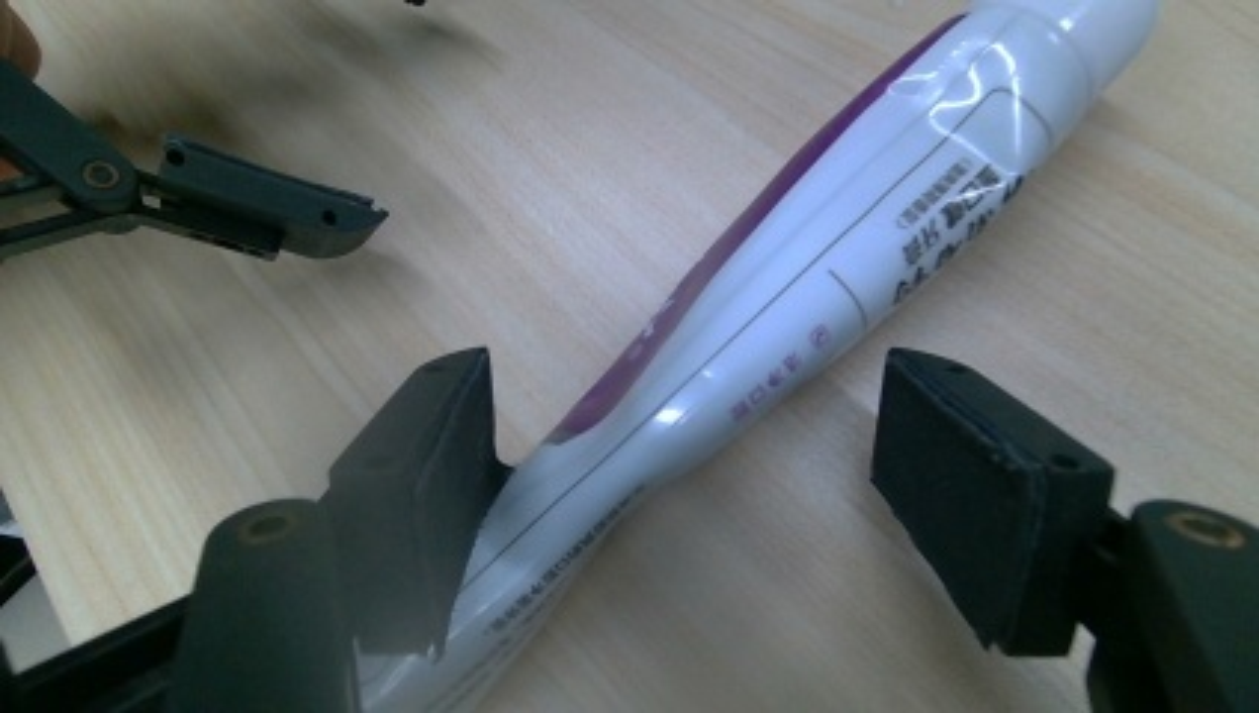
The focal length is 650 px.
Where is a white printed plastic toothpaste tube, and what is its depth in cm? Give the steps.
Pixel: (910, 170)
Opposite edges: (687, 278), (794, 386)
Span in the image = sqrt((794 - 687)^2 + (386 - 278)^2) = 152 px
True span ≈ 2.4 cm
Depth = focal length * true span / span in the image = 650 * 2.4 / 152 = 10.3 cm
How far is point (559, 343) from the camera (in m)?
0.137
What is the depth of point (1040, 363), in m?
0.114
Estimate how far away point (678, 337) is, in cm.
10.2
